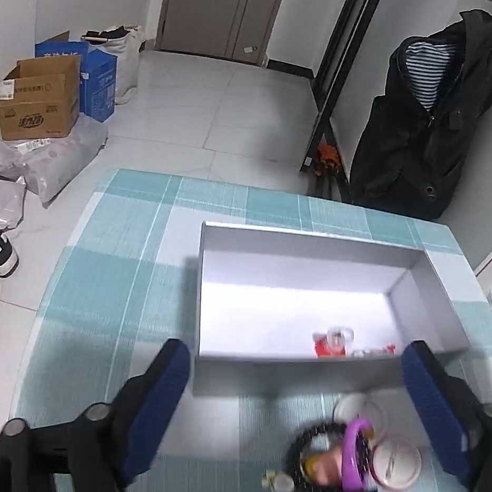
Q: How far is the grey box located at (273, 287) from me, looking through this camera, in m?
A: 0.264m
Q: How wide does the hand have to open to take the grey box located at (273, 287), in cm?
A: 11.1cm
